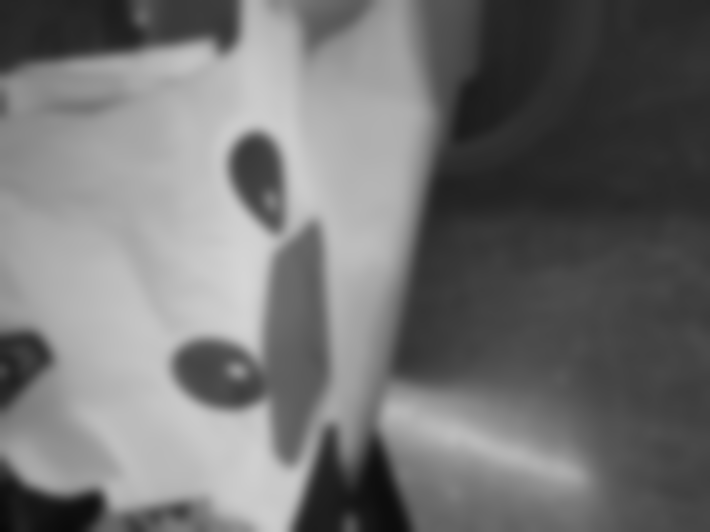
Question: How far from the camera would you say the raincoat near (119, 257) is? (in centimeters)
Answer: 15.9

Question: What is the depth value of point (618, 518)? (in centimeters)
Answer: 22.7

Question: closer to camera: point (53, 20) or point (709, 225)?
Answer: point (709, 225)

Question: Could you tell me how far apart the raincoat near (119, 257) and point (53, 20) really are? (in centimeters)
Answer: 69.9

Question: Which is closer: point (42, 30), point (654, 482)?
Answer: point (654, 482)

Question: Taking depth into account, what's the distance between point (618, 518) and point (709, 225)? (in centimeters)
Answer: 19.4

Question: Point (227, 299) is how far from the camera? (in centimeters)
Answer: 16.6

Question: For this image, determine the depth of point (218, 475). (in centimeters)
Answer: 19.4

